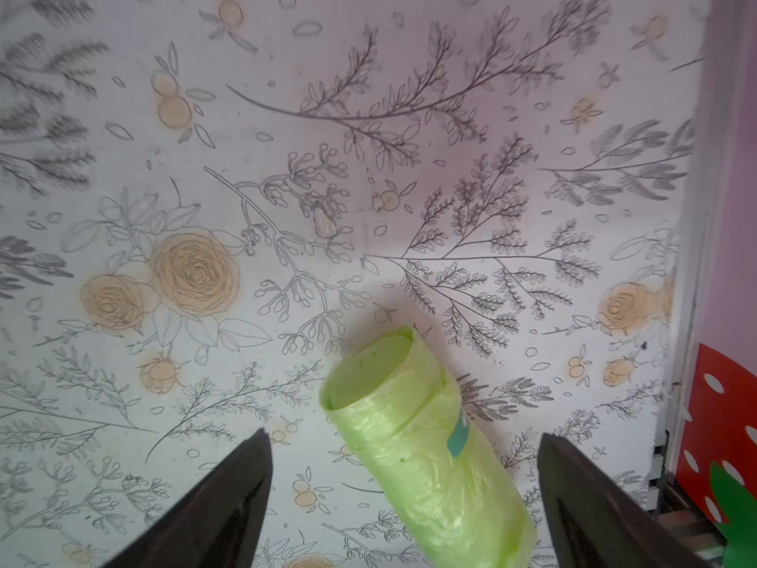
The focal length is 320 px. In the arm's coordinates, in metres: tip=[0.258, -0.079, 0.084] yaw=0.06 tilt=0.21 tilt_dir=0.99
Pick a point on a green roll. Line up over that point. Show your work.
Green roll: pixel (390, 397)
Where the gripper would land: (388, 361)
Gap right in the picture: about 0.000 m
Gap up in the picture: about -0.012 m
Picture right, in the arm's axes = (cos(yaw), sin(yaw)) = (cos(0.06), sin(0.06)) = (0.998, 0.060)
Picture up, in the arm's axes = (-sin(yaw), cos(yaw)) = (-0.060, 0.998)
Move = gap right * picture right + gap up * picture up = 0.000 * (0.998, 0.060) + (-0.012) * (-0.060, 0.998) = (0.001, -0.012) m
Goal = tip + move = (0.258, -0.079) + (0.001, -0.012) = (0.259, -0.091) m
Distance to move = sqrt(0.001^2 + (-0.012)^2) = 0.012 m
Lined up already (within 0.02 m)? 0.012 < 0.02, so yes
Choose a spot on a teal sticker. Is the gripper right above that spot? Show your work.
Teal sticker: pixel (456, 442)
Where the gripper would land: (388, 361)
Gap right in the picture: about 0.034 m
Gap up in the picture: about -0.046 m
Picture right, in the arm's axes = (cos(yaw), sin(yaw)) = (cos(0.06), sin(0.06)) = (0.998, 0.060)
Picture up, in the arm's axes = (-sin(yaw), cos(yaw)) = (-0.060, 0.998)
Move = gap right * picture right + gap up * picture up = 0.034 * (0.998, 0.060) + (-0.046) * (-0.060, 0.998) = (0.037, -0.044) m
Goal = tip + move = (0.258, -0.079) + (0.037, -0.044) = (0.295, -0.123) m
Distance to move = sqrt(0.037^2 + (-0.044)^2) = 0.057 m
Lined up (within 0.02 m)? 0.057 >= 0.02, so no
